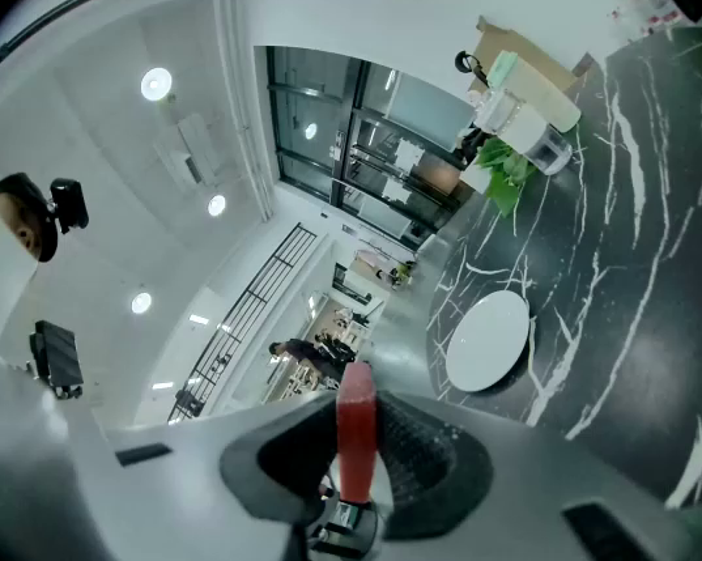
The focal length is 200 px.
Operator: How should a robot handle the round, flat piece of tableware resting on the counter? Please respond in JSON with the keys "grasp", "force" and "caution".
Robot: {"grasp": "pinch the rim from the side", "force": "gentle but firm", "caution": "keep it level and set it down softly, as it may be breakable"}
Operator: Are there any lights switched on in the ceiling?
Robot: Yes, there are.
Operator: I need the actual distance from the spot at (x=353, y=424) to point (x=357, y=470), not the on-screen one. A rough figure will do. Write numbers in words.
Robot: thirty-five millimetres
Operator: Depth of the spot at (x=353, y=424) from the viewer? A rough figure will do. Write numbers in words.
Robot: eighty-four millimetres
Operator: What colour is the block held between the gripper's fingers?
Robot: The block held by the gripper is red.
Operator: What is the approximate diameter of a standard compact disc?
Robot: A standard compact disc is approximately 12 centimetres in diameter.
